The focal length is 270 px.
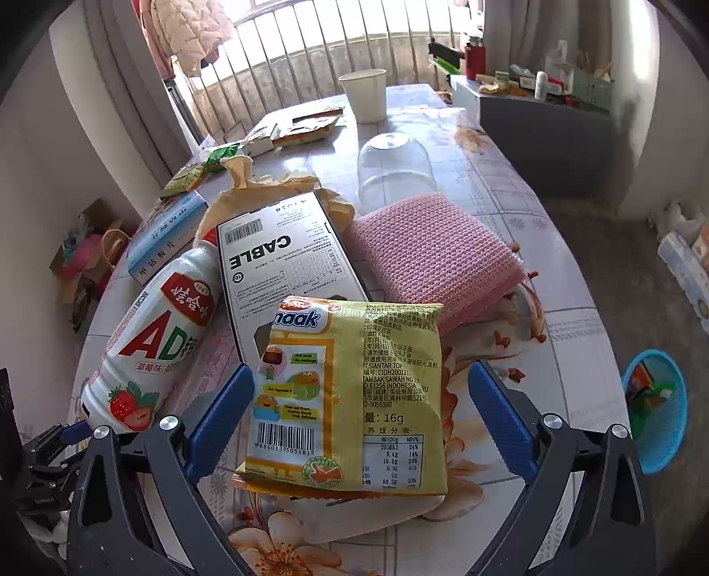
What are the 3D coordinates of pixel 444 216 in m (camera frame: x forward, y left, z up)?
(0.177, -0.058, 0.053)

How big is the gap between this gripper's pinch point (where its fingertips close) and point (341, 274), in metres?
0.056

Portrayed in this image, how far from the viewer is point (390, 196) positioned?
0.764 feet

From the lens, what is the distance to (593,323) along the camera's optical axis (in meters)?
0.136

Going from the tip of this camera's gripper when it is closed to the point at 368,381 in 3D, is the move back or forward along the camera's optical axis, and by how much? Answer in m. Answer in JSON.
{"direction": "back", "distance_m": 0.025}

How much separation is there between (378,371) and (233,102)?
2.436m

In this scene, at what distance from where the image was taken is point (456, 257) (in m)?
0.154

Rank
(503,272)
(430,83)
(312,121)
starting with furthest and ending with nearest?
(430,83) → (312,121) → (503,272)

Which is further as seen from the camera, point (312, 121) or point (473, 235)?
point (312, 121)

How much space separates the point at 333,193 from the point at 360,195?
0.174ft

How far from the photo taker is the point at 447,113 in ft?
1.137

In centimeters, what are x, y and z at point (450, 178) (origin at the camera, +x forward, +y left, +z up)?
(24.2, -8.8, 11.2)

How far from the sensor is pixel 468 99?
647 mm

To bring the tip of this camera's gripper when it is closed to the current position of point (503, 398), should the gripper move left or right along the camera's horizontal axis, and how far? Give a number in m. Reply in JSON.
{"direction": "right", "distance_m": 0.049}

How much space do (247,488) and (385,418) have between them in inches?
2.75

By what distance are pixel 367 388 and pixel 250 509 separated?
114 millimetres

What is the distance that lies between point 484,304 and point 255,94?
232.0cm

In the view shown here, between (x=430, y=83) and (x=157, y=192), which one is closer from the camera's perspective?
(x=157, y=192)

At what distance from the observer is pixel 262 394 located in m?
0.105

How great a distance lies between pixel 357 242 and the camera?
191 mm

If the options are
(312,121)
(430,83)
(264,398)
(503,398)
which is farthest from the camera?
(430,83)

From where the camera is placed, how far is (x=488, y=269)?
5.77 inches

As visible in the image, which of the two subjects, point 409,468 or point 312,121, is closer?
point 409,468

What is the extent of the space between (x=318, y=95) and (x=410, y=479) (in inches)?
88.44

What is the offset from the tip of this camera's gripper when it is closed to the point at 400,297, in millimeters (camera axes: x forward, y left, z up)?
(21, -21, 34)

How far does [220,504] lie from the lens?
11.8 centimetres

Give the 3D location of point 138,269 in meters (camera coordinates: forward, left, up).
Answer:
(0.245, 0.260, 0.029)
